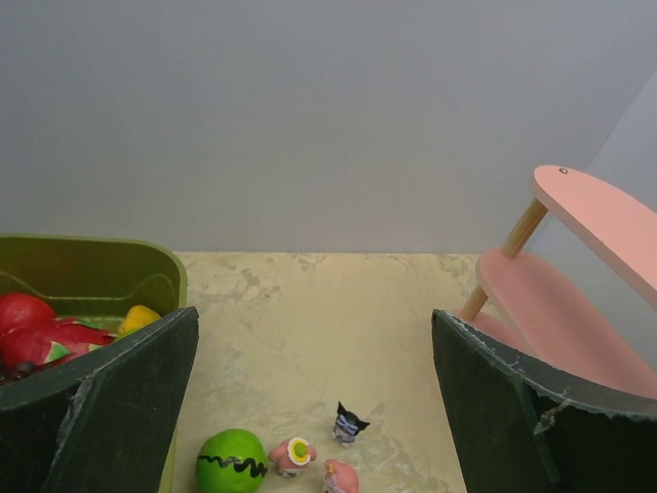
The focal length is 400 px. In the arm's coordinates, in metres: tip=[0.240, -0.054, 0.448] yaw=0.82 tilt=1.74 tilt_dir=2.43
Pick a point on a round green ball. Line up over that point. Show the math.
Round green ball: at (231, 461)
Going straight down, the gripper lands: below the image
Offset right in the image: about -0.021 m
Offset up in the image: about 0.100 m
Image right, in the arm's axes = (cos(yaw), sin(yaw)) = (cos(0.82), sin(0.82)) = (0.682, 0.731)
Image up, in the arm's axes = (-sin(yaw), cos(yaw)) = (-0.731, 0.682)
Move = offset right * image right + offset up * image up = -0.021 * (0.682, 0.731) + 0.100 * (-0.731, 0.682) = (-0.087, 0.053) m
Goal = tip + move = (0.240, -0.054) + (-0.087, 0.053) = (0.153, -0.001) m
Distance to move = sqrt((-0.087)^2 + 0.053^2) = 0.102 m
Lined up before moving (within 0.02 m)? 0.102 >= 0.02, so no
